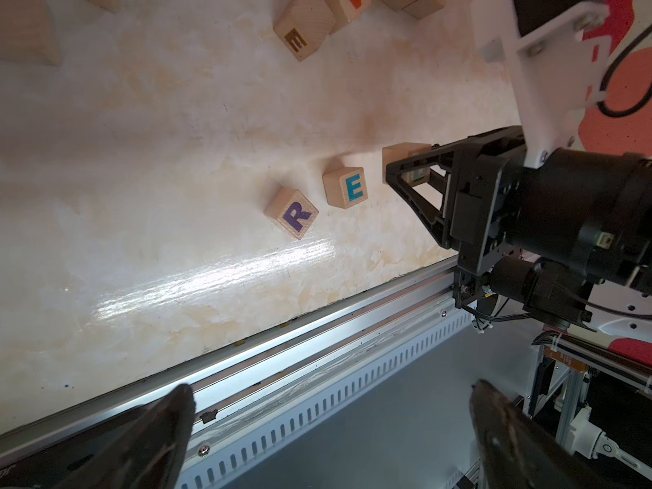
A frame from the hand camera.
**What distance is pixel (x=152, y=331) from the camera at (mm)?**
Approximately 214 mm

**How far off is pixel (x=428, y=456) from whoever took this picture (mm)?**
Approximately 508 mm

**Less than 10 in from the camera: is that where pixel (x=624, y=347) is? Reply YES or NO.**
NO

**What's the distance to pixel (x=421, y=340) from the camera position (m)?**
Approximately 0.409 m

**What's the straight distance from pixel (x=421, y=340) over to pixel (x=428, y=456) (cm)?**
Approximately 25.7 cm

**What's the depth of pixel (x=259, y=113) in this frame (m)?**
Approximately 0.219 m

